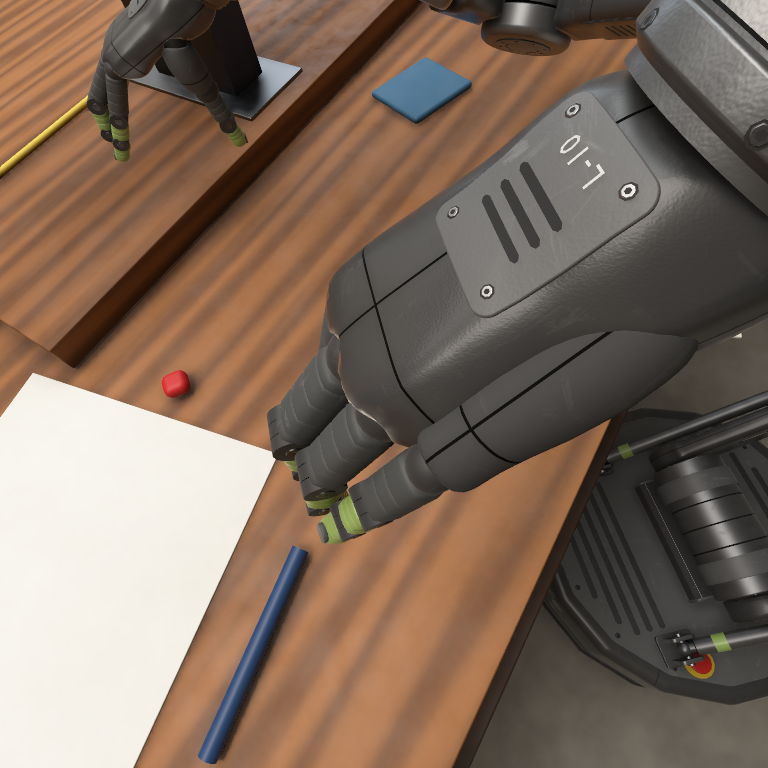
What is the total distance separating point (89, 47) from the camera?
0.868 metres

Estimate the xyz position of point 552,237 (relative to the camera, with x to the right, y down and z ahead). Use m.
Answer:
(0.033, -0.029, 0.094)

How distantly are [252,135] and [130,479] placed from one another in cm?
45.9

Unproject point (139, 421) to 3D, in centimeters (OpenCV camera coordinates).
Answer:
(-25.6, 3.9, 50.0)

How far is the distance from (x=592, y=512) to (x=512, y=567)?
59.7cm

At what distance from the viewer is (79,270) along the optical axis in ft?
1.833

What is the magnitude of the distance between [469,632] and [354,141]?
2.018 ft

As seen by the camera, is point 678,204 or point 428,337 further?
point 428,337

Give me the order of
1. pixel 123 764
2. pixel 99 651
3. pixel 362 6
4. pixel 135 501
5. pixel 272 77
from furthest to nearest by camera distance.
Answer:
1. pixel 362 6
2. pixel 272 77
3. pixel 135 501
4. pixel 99 651
5. pixel 123 764

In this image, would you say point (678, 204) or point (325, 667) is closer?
point (678, 204)

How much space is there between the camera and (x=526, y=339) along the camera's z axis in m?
0.100

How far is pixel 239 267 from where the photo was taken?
58.5 centimetres

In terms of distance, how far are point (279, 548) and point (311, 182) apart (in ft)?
1.528

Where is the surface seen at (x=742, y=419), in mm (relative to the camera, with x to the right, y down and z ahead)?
(592, 59, 789)

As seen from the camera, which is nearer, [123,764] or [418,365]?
[418,365]

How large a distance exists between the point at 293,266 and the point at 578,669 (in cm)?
100.7

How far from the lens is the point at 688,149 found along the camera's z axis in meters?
0.083

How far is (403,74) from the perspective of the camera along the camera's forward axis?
2.306ft

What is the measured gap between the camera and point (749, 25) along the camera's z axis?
2.67 inches

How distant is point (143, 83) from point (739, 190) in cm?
86.6

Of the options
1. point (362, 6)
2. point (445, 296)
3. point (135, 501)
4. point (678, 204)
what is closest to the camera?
point (678, 204)

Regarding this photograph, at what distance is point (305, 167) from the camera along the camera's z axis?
25.67 inches

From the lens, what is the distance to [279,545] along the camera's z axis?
42.9 centimetres
